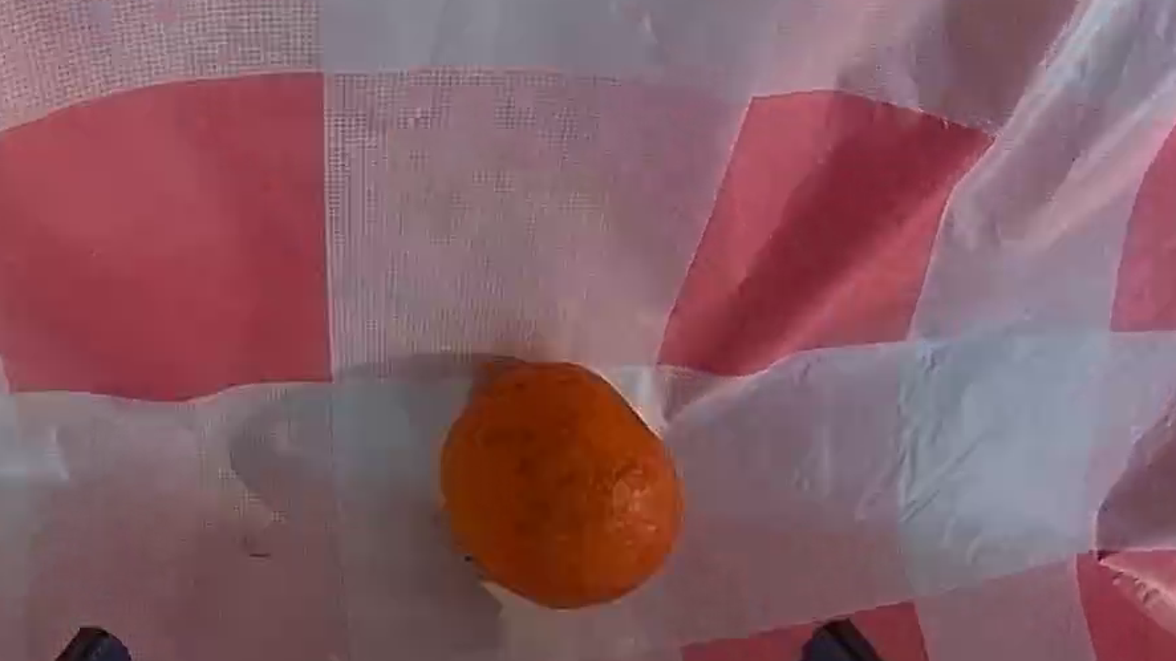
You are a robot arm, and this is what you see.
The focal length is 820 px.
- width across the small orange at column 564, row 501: 4.0 centimeters
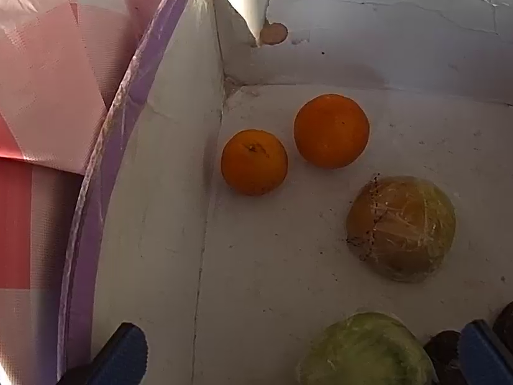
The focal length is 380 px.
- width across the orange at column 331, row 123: 4.4 centimeters
